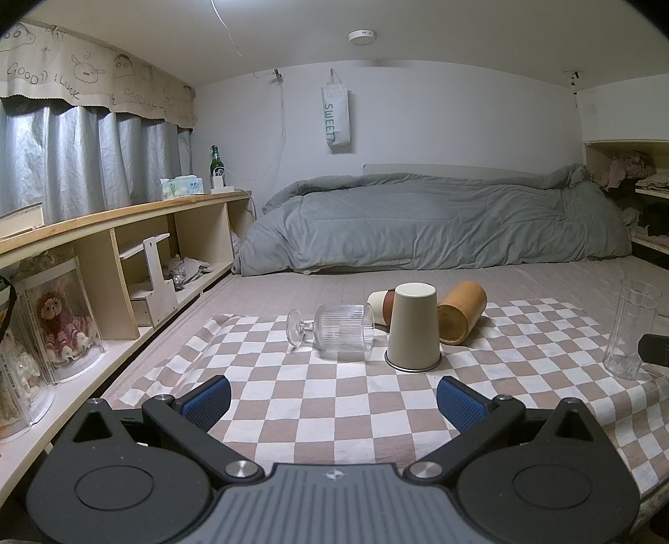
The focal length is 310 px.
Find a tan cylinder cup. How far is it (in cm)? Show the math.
Position in the image: (414, 327)
Endpoints: (413, 283), (413, 372)
Apparent span = 372 − 283 = 89 px
Actual span ≈ 12.0 cm
Distance = focal length × actual span / apparent span = 310 × 12.0 / 89 = 41.8 cm
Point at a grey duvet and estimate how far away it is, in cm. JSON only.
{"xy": [412, 221], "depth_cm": 112.5}
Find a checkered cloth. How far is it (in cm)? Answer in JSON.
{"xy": [300, 405], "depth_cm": 35.5}
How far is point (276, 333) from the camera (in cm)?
52.9
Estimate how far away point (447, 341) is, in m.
0.46
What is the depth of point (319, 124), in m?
1.31
